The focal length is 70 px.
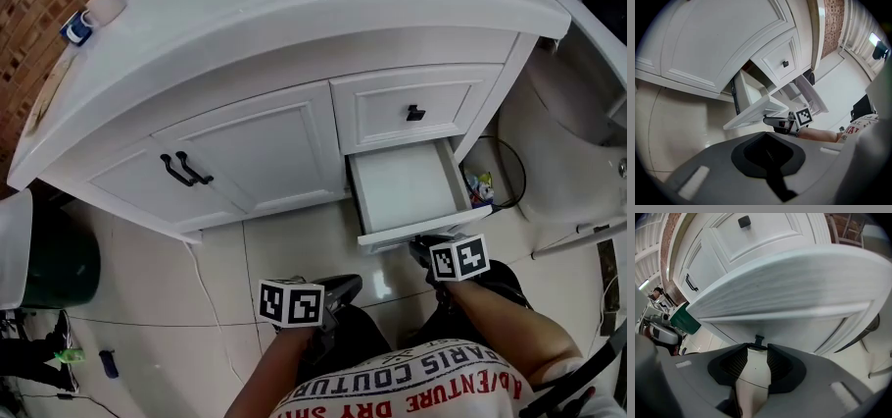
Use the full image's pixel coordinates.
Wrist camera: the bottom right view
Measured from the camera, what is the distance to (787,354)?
0.208ft

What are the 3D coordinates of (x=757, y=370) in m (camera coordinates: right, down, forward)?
(-0.029, 0.327, 0.327)

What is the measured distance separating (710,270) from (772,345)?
34.1 centimetres

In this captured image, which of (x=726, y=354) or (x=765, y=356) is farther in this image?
(x=765, y=356)

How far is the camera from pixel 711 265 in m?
0.174

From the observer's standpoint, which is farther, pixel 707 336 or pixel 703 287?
pixel 707 336

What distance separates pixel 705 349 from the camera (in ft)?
1.817

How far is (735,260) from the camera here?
0.165m

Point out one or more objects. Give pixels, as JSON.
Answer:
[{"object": "drawer knob", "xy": [759, 339]}]

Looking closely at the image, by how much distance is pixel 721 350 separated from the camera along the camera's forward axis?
0.062 m

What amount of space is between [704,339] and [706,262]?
920 millimetres

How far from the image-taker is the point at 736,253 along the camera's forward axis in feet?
0.480

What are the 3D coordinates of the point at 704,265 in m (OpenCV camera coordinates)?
(-0.241, -0.211, 0.173)

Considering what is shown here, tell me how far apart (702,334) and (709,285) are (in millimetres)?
943

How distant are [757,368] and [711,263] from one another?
1.872 ft

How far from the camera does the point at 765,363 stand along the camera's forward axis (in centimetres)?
34.9

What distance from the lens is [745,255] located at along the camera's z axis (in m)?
0.150

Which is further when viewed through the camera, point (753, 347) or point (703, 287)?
point (703, 287)
